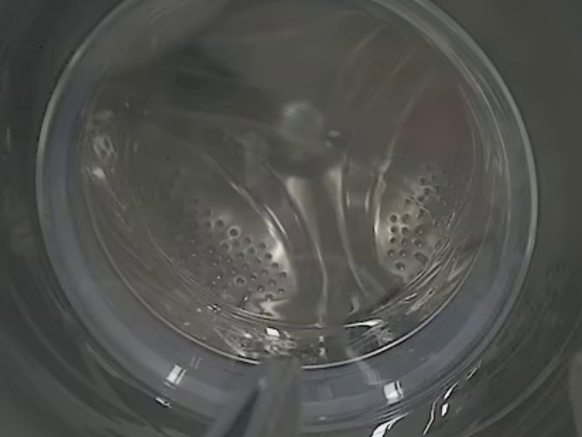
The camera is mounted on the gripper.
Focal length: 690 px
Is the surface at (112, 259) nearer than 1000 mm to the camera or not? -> yes
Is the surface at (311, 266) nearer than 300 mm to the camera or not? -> no
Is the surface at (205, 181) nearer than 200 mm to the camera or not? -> no
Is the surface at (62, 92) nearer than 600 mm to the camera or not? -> yes
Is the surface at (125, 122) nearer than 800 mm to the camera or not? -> yes
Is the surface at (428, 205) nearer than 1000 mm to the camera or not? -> yes
